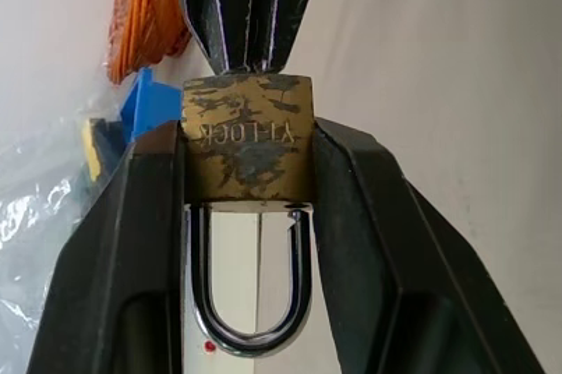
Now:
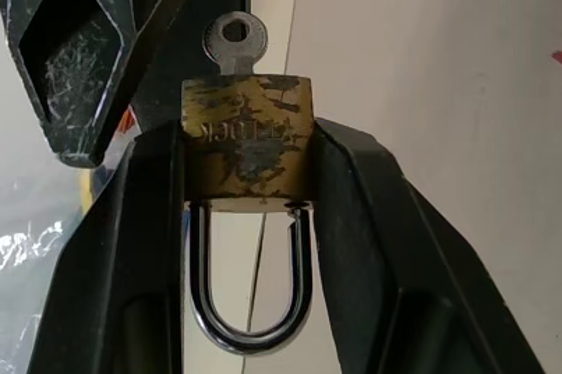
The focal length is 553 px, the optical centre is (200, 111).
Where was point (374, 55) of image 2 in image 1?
out of view
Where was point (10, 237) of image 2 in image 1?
[20, 201]
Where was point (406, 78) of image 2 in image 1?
out of view
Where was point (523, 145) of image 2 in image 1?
[510, 7]
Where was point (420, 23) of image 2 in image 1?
out of view
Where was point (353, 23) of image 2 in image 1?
out of view
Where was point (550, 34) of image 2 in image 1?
out of view
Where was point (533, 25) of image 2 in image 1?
out of view
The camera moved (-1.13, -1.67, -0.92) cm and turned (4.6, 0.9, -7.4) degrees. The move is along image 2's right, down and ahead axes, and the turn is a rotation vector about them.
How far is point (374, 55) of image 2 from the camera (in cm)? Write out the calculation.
Match in image 1: out of view, so can't triangulate
Estimated depth ≈ 28.3 cm
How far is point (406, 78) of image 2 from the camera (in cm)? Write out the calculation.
Match in image 1: out of view, so can't triangulate
Estimated depth ≈ 24.9 cm
